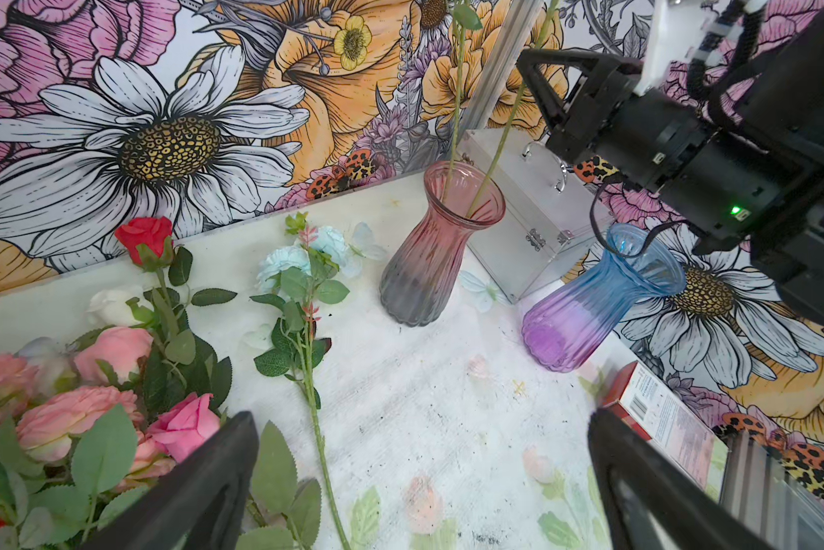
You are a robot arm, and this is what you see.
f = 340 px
[INFO] Euclidean distance to the pink-to-grey vase at x=419, y=275 from fingertips (metres): 0.34
